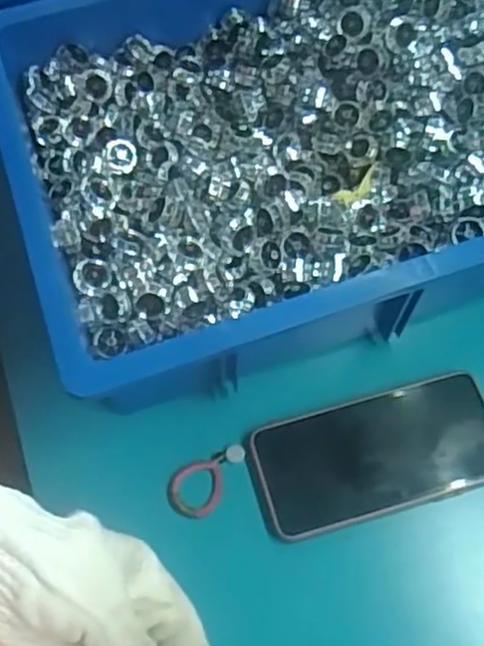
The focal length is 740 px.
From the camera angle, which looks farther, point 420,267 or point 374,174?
point 374,174

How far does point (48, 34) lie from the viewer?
0.579m

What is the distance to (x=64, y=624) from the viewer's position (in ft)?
1.077

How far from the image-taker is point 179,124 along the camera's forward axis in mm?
572

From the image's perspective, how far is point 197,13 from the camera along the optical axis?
0.609 m

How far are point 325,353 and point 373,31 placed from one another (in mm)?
254

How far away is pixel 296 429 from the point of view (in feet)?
1.729

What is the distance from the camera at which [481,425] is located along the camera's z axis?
532 mm

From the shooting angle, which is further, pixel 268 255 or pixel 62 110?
pixel 62 110

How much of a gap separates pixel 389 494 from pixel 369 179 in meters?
0.241

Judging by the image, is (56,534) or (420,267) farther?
(420,267)

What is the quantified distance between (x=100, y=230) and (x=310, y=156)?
0.601ft

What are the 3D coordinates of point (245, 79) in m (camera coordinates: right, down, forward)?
(0.002, -0.204, 0.610)

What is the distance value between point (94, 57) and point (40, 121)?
70mm

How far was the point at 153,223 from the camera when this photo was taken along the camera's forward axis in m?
0.491

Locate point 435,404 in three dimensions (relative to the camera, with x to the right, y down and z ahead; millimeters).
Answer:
(140, 59, 539)

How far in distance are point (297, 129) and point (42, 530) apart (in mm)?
379

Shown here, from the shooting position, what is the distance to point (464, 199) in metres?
0.520

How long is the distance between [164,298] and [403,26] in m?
0.291

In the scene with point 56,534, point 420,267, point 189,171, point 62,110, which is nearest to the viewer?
point 56,534

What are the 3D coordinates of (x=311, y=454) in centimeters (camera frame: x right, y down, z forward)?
(4.8, 9.1, 51.9)

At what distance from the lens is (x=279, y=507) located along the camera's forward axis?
1.635ft

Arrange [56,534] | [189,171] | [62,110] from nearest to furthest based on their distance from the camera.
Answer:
1. [56,534]
2. [189,171]
3. [62,110]
